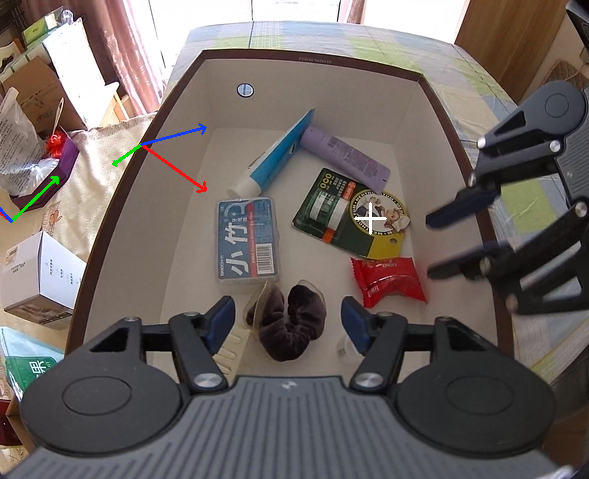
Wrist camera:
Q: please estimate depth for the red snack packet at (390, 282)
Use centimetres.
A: 22.1 centimetres.
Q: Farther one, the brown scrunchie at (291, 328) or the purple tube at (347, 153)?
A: The purple tube.
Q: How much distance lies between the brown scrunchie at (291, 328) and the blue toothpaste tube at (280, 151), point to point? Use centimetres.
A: 17.8 centimetres.
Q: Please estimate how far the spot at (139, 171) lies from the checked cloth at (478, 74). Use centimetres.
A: 80.1 centimetres.
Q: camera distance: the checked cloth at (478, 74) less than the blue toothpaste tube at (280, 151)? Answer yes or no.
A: No.
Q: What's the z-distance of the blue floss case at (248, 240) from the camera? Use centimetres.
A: 23.1 centimetres.
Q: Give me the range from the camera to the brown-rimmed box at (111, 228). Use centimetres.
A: 14.4 centimetres.
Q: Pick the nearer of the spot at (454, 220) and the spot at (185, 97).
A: The spot at (454, 220).
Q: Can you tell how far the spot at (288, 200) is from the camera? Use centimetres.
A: 28.8 centimetres.
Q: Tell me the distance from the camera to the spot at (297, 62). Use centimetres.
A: 25.0 centimetres.
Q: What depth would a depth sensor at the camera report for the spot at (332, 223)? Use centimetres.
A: 25.6 centimetres.
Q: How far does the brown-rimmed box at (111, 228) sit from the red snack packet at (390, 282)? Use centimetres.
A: 21.6 centimetres.
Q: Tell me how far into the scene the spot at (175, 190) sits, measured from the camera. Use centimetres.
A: 23.9 centimetres.
